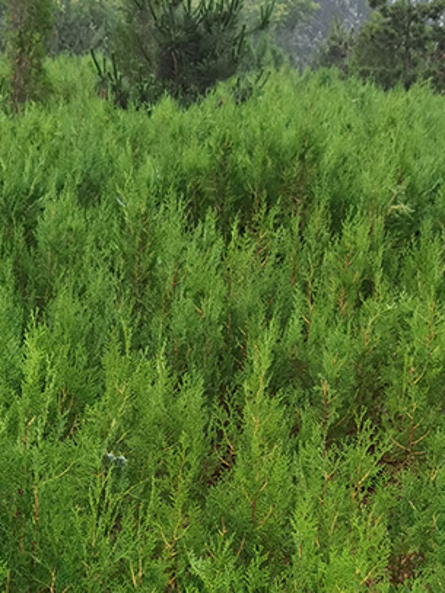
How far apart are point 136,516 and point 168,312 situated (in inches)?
77.2

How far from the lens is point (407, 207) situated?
19.8 ft

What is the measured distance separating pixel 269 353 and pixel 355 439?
628 millimetres

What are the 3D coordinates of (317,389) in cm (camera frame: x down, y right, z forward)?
(45, 46, 411)

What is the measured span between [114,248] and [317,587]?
3105 mm

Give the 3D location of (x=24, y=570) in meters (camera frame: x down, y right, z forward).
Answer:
(0.87, -0.63, 2.66)

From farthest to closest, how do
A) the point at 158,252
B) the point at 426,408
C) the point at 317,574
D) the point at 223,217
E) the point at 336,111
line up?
the point at 336,111, the point at 223,217, the point at 158,252, the point at 426,408, the point at 317,574

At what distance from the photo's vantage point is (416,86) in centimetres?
1439

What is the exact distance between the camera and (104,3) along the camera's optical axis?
37.8 meters

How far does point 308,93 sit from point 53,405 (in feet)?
28.8

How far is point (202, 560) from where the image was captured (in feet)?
9.04

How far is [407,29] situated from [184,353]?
1581 centimetres

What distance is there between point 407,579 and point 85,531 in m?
1.19

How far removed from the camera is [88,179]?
6699mm

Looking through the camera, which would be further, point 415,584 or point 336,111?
point 336,111

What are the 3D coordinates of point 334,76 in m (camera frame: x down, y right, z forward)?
(-3.75, 1.96, 15.47)

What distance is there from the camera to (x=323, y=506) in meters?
3.05

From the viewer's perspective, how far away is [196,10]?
438 inches

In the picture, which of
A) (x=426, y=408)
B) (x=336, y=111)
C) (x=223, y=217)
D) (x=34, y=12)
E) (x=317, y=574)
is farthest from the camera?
(x=34, y=12)

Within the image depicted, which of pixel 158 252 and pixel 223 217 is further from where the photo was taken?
pixel 223 217

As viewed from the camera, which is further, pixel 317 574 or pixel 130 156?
pixel 130 156

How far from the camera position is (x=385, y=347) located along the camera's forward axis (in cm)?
448

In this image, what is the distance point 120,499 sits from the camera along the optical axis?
10.1ft
